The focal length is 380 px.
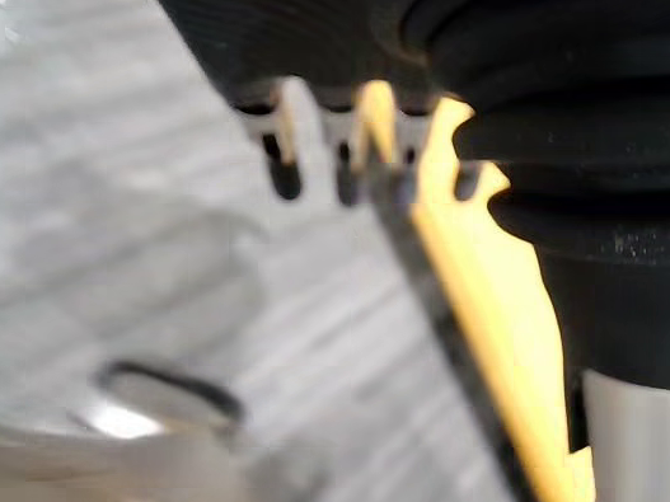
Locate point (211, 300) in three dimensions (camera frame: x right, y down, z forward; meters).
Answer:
(-0.174, 0.072, 0.567)

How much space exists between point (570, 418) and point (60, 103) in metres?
0.631

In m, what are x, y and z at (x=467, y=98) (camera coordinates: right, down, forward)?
(0.025, -0.028, 0.073)

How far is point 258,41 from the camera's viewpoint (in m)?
0.091

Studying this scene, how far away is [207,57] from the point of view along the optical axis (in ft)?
0.320

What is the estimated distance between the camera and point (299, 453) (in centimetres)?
58.6

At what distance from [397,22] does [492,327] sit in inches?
20.96

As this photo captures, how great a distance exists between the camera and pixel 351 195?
0.193 meters

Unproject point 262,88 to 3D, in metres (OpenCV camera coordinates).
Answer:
(-0.020, -0.045, 0.114)

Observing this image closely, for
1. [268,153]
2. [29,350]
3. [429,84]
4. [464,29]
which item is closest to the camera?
[464,29]

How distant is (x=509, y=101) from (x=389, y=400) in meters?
0.674

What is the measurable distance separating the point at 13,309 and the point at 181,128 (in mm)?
305

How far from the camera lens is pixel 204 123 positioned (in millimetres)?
601

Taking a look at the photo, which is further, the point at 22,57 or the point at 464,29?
the point at 22,57

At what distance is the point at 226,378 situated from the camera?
55.9 cm

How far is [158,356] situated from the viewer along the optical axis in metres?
0.528

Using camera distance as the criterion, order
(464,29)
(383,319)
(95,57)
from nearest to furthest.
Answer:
(464,29), (95,57), (383,319)

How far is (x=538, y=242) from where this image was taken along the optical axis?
0.067 metres

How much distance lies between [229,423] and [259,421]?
4.4 cm

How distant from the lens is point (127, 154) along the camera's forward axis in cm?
55.0

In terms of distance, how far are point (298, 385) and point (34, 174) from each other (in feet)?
1.437

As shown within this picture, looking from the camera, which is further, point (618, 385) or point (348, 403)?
point (348, 403)

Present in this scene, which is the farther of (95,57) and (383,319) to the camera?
(383,319)
